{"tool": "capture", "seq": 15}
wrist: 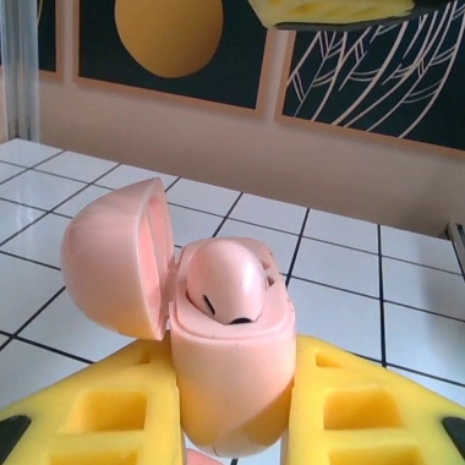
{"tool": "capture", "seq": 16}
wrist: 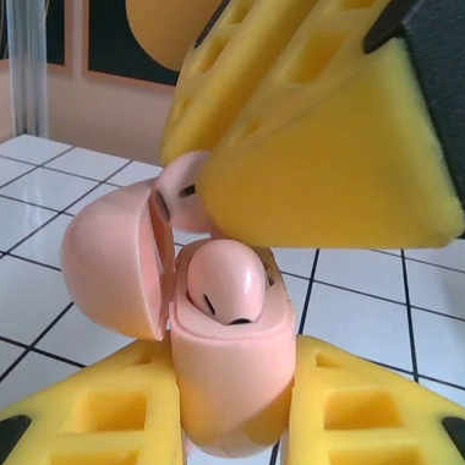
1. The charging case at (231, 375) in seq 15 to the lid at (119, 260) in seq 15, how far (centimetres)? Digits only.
2.4
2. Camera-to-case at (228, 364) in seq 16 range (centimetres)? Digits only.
7.0
